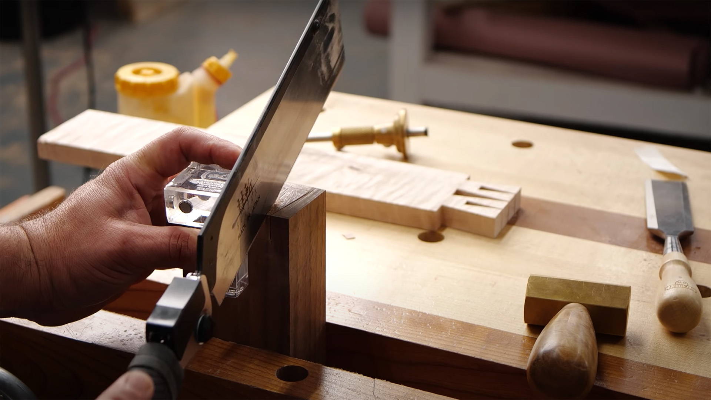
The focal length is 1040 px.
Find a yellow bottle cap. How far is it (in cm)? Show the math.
Pixel: (146, 79)
Edges: (114, 80), (177, 78)
Size in the image = √((177 − 114)² + (80 − 78)²) = 63 px
Actual size ≈ 6.0 cm
Distance = focal length × actual size ÷ size in the image = 1040 × 6.0 ÷ 63 = 99.0 cm
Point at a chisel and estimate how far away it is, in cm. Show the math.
Pixel: (675, 259)
Edges: (665, 181), (682, 332)
Size in the image = √((682 − 665)² + (332 − 181)²) = 152 px
Actual size ≈ 11.0 cm
Distance = focal length × actual size ÷ size in the image = 1040 × 11.0 ÷ 152 = 75.3 cm
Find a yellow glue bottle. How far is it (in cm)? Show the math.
Pixel: (172, 91)
Edges: (118, 94), (229, 78)
Size in the image = √((229 − 118)² + (94 − 78)²) = 112 px
Actual size ≈ 11.0 cm
Distance = focal length × actual size ÷ size in the image = 1040 × 11.0 ÷ 112 = 102.1 cm
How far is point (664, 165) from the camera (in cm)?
93.5
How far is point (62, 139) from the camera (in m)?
0.925
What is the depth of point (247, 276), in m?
0.668
